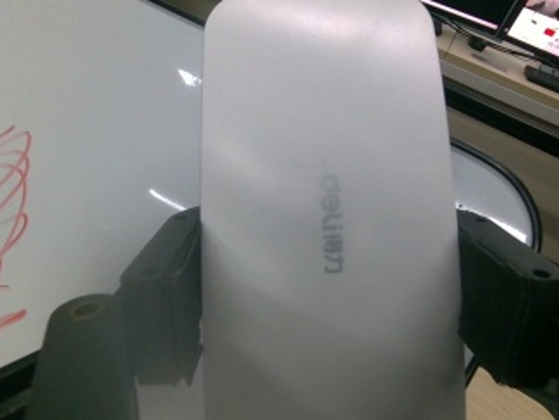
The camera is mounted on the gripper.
**What's the distance to point (317,172) from the camera position? Measure in inches. Roughly is fine.**
3 in.

**delta depth point (556,168) vs point (308,209)? Measure in inches. Roughly is fine.**
43 in.

**Give the depth of the eraser at (327,217) relative to the camera. Measure in inches. Roughly is fine.**
3 in.

**Which is closer to where the photo was taken from, point (241,256) or point (69,294)?**
Point (241,256).

**Estimate the distance that separates the eraser at (327,217) and point (409,310). Measure in inches. Roughly is fine.**
1 in.

**i need the depth for point (409,310)
Measure in inches. Roughly is fine.**
3 in.

**Would point (400,205) be more than 8 in from the camera in this shot?**
No.

